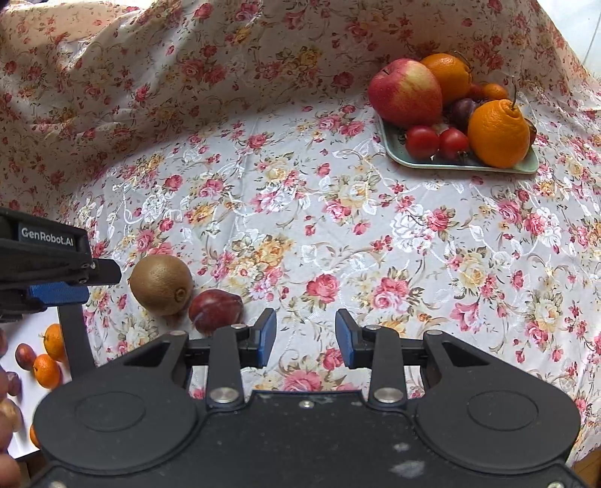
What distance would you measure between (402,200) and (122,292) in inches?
11.01

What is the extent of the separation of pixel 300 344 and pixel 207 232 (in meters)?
0.131

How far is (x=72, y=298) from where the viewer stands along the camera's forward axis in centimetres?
15.0

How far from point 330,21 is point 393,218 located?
0.734 feet

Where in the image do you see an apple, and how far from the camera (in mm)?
(405,92), 211 mm

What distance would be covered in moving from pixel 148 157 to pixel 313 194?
234mm

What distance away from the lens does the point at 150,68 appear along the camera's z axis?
0.837 ft

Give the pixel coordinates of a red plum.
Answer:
(216, 311)

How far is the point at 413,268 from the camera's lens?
0.673 ft

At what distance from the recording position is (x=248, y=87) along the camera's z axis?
0.297 metres

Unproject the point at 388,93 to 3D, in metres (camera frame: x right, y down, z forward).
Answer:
(0.073, -0.138, 0.220)

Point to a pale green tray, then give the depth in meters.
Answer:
(462, 163), 0.235 meters

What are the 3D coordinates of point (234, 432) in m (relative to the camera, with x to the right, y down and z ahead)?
(-0.014, 0.036, 0.045)

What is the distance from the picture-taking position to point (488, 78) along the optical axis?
10.35 inches

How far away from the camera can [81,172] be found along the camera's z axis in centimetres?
32.2

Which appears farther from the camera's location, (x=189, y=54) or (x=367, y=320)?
(x=189, y=54)

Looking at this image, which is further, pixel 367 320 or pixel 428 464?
pixel 367 320

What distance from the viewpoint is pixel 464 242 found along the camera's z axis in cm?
20.7

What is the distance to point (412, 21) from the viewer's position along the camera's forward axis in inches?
8.85

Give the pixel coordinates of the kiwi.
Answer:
(161, 285)

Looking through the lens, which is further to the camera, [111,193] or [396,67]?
[111,193]
